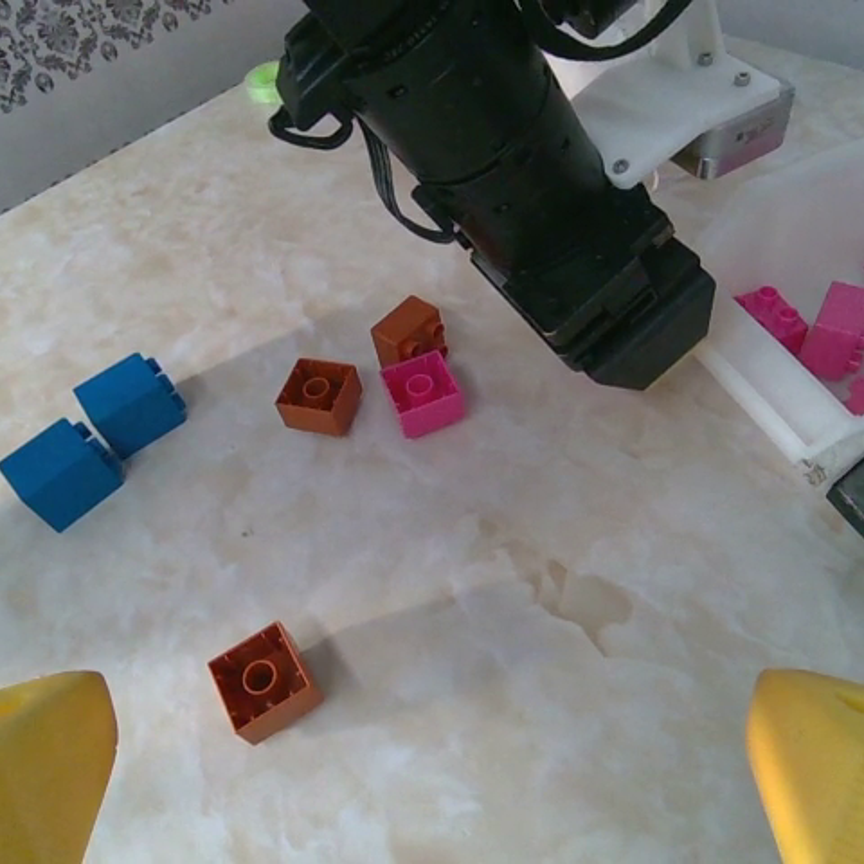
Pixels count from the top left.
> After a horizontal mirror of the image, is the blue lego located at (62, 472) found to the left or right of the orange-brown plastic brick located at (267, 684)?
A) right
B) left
A)
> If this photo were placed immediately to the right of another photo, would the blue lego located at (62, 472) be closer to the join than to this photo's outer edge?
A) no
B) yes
B)
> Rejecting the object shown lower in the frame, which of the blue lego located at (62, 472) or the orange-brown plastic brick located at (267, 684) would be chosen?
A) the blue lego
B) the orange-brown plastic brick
A)
